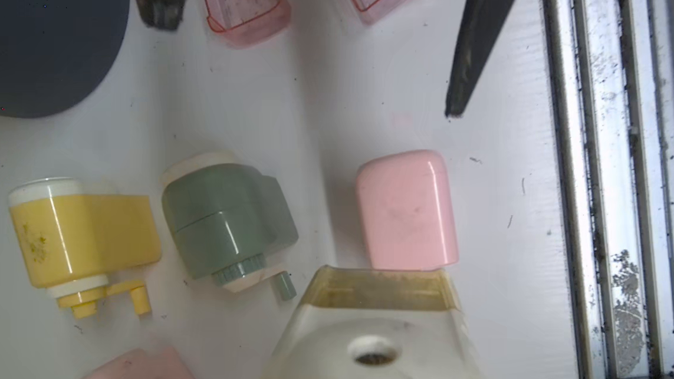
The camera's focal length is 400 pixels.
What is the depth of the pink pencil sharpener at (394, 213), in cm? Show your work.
Physical span ≈ 5.1 cm
Opposite edges: (361, 218), (451, 206)
Span in pixels = sqrt((451 - 361)^2 + (218 - 206)^2) = 91 px
Distance from the camera = focal length * physical span / span in pixels = 400 * 5.1 / 91 = 22.4 cm
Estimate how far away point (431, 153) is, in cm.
22.0
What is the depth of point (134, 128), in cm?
31.7
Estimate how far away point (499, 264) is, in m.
0.292
